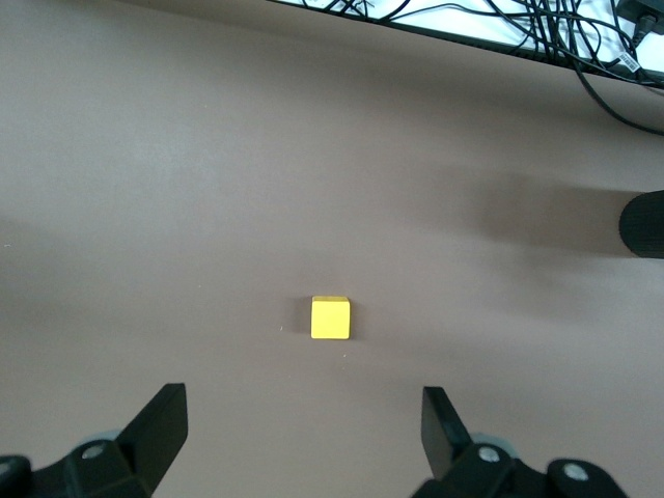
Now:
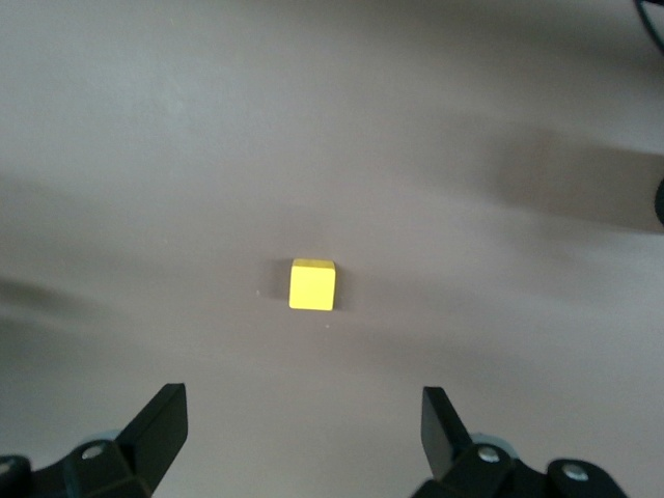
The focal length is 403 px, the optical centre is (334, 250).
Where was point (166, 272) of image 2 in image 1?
[200, 313]
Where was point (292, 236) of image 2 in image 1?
[310, 276]
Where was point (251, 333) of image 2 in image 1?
[277, 365]
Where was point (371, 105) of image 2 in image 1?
[372, 163]
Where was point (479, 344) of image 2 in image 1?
[482, 365]
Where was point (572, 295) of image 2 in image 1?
[559, 315]
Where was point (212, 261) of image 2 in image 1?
[240, 302]
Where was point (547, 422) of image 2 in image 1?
[552, 437]
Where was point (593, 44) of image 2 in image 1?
[549, 105]
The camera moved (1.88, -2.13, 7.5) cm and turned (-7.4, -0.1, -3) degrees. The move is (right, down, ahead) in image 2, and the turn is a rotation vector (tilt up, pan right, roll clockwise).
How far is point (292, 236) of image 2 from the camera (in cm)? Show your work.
Same point in image 1: (310, 276)
Lens distortion: small
With the camera's turn undone = (310, 276) rotated by (7.4, 0.1, 3) degrees = (311, 223)
Disparity in x = 311 - 292 = 19 px
Pixels from centre = 311 - 334 = -23 px
Depth = (focal length * move right - pixels from centre * move ahead) / disparity = (403 * 1.88 - (-23) * 7.5) / 19 = (757.64 - (-172.5)) / 19 = 930.14 / 19 = 49.0 cm
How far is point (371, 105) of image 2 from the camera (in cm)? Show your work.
Same point in image 1: (372, 163)
Lens distortion: small
With the camera's turn undone = (372, 163) rotated by (7.4, 0.1, 3) degrees = (380, 109)
Disparity in x = 380 - 371 = 9 px, too small to triangulate
Depth ≈ 47.3 cm
